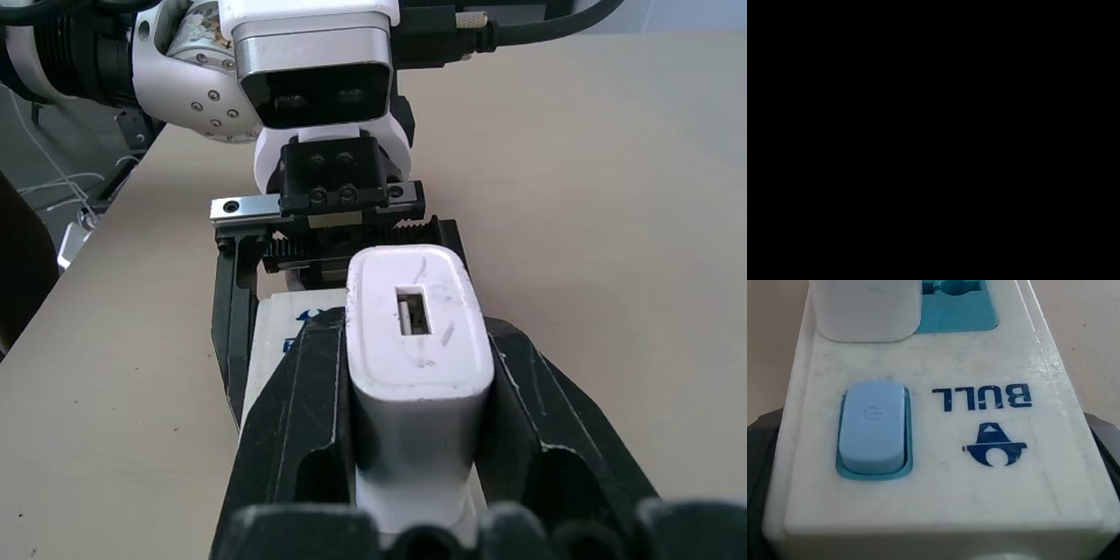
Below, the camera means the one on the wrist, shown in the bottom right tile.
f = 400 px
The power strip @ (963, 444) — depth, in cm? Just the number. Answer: 7.0
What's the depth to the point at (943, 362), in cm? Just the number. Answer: 8.0
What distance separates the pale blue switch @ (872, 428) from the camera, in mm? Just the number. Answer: 67
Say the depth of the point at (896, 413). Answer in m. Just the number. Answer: 0.069
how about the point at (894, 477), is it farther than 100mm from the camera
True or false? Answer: False.
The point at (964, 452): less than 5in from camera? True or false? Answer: True.
